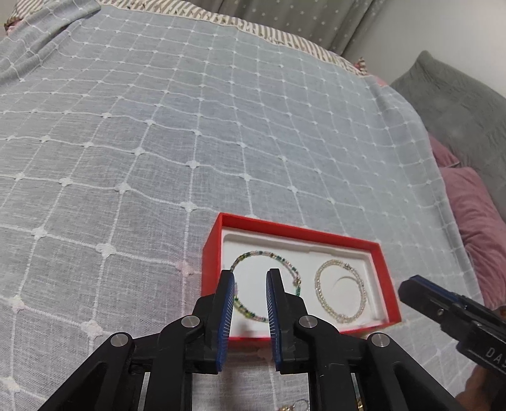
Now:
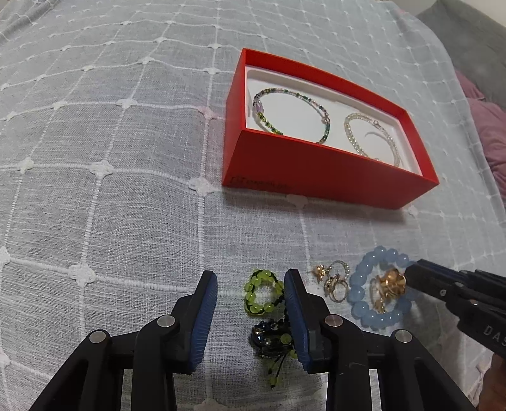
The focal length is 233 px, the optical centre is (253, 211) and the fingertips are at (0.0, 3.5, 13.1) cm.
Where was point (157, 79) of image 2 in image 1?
[134, 219]
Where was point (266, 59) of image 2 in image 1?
[243, 222]
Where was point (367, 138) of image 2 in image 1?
[336, 287]
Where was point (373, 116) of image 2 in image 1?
[345, 256]
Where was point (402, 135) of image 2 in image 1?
[371, 269]
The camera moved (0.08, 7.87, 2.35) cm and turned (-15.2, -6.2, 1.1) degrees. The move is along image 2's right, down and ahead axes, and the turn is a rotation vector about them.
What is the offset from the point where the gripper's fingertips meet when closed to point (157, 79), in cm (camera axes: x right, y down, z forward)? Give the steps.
Match in image 1: (134, 219)
Lens distortion: too large to triangulate
Estimated depth ≈ 18.1 cm
Right of the camera ≈ -9.1 cm
Down from the camera ≈ -12.6 cm
From the fingertips = (right, down, depth) - fingertips = (-9.1, -12.6, 18.1) - (0.0, 3.5, 13.1) = (-9.1, -16.1, 5.0) cm
If I closed now, would that point be between the fingertips? no
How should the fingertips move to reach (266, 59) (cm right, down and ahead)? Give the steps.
Match in image 1: (243, 222)
Lens distortion: too large to triangulate
Estimated depth ≈ 15.2 cm
Right of the camera ≈ 1.0 cm
Down from the camera ≈ -11.8 cm
From the fingertips = (right, down, depth) - fingertips = (1.0, -11.8, 15.2) - (0.0, 3.5, 13.1) = (1.0, -15.3, 2.1) cm
If I closed now, would that point be between the fingertips? no
